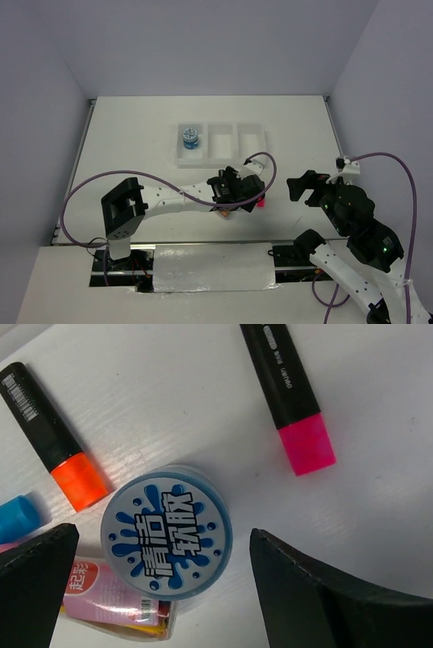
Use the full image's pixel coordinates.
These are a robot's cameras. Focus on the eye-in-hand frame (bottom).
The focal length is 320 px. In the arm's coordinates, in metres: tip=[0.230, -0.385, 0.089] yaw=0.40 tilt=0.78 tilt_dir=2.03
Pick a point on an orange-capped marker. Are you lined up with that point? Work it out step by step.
Orange-capped marker: pixel (52, 438)
Where the gripper would land if it went straight down: (161, 533)
Gap right in the image ≈ -0.077 m
Gap up in the image ≈ 0.049 m
Image right, in the arm's axes = (cos(yaw), sin(yaw)) = (cos(0.40), sin(0.40)) = (0.921, 0.389)
Image up, in the arm's axes = (-sin(yaw), cos(yaw)) = (-0.389, 0.921)
Move = gap right × image right + gap up × image up = -0.077 × (0.921, 0.389) + 0.049 × (-0.389, 0.921) = (-0.090, 0.015) m
Goal = tip + move = (0.230, -0.385) + (-0.090, 0.015) = (0.140, -0.370) m
Length of the move = √((-0.090)² + 0.015²) = 0.091 m
Lined up (within 0.02 m)? 0.091 ≥ 0.02, so no
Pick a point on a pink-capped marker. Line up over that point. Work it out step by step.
Pink-capped marker: pixel (289, 385)
Where the gripper would land if it went straight down: (161, 533)
Gap right in the image ≈ 0.069 m
Gap up in the image ≈ 0.079 m
Image right, in the arm's axes = (cos(yaw), sin(yaw)) = (cos(0.40), sin(0.40)) = (0.921, 0.389)
Image up, in the arm's axes = (-sin(yaw), cos(yaw)) = (-0.389, 0.921)
Move = gap right × image right + gap up × image up = 0.069 × (0.921, 0.389) + 0.079 × (-0.389, 0.921) = (0.033, 0.100) m
Goal = tip + move = (0.230, -0.385) + (0.033, 0.100) = (0.263, -0.285) m
Length of the move = √(0.033² + 0.100²) = 0.105 m
Lined up to begin with (within 0.02 m)? 0.105 ≥ 0.02, so no
